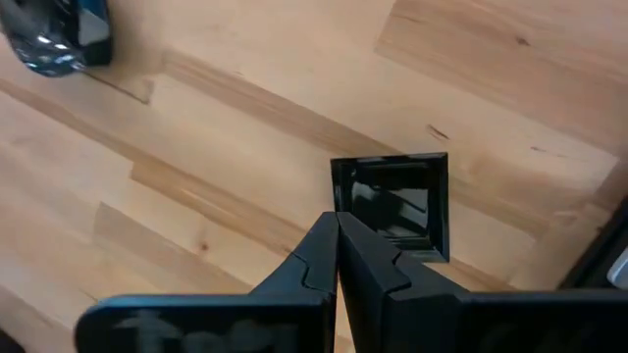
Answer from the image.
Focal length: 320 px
Along the camera's viewing axis, the small square plate at pixel (392, 207) is 19.4 centimetres out.
Between the surface at (369, 205) and the surface at (225, 285), the one that comes first in depth is the surface at (369, 205).
The surface at (443, 244) sits 19.0 centimetres from the camera.
From the camera's viewpoint, the farther of the surface at (104, 134) and the surface at (38, 49) is the surface at (104, 134).
Relative to the camera, the surface at (298, 233) sits at a depth of 21.4 centimetres.
The surface at (292, 193) appears at a camera distance of 20.9 centimetres.
